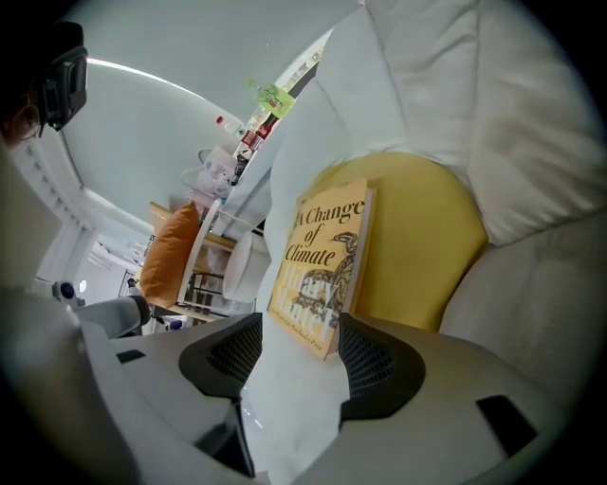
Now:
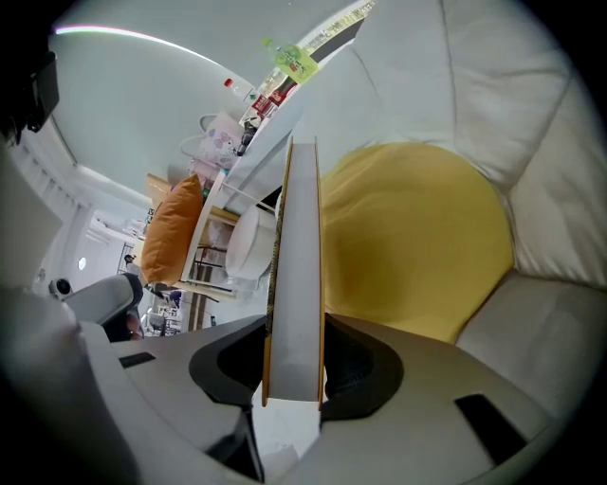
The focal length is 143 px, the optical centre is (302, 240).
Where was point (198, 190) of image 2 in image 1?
[195, 216]
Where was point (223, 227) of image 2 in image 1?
[221, 254]
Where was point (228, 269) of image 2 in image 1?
[225, 292]
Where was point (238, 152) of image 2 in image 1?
[232, 182]
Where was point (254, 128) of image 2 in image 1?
[246, 160]
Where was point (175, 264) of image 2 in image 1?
[172, 283]
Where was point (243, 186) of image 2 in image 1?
[238, 213]
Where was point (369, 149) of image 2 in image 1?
[337, 166]
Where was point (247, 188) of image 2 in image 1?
[242, 215]
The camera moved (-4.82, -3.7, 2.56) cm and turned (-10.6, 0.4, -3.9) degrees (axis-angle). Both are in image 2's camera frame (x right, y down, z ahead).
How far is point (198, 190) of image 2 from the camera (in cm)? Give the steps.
Same point in image 1: (195, 216)
Lens distortion: too large to triangulate
Estimated depth ≈ 45.4 cm
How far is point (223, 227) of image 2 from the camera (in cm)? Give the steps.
Same point in image 1: (221, 254)
Lens distortion: too large to triangulate
Estimated depth ≈ 117.8 cm
